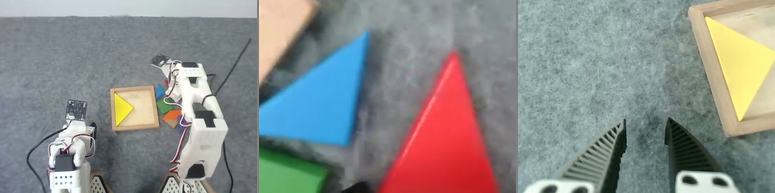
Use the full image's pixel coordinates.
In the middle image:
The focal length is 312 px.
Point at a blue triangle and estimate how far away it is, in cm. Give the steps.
Pixel: (313, 104)
Opposite edges: (298, 78), (345, 145)
Apparent size = √((345 − 298)² + (145 − 78)²) = 82 px
Real size ≈ 2.4 cm
Distance from the camera = focal length × real size ÷ apparent size = 312 × 2.4 ÷ 82 = 9.1 cm
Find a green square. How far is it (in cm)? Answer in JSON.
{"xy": [261, 190], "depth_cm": 10.5}
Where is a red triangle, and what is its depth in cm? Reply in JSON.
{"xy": [447, 173], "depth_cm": 10.5}
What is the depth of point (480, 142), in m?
0.099
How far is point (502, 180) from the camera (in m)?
0.115
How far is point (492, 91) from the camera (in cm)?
10.1
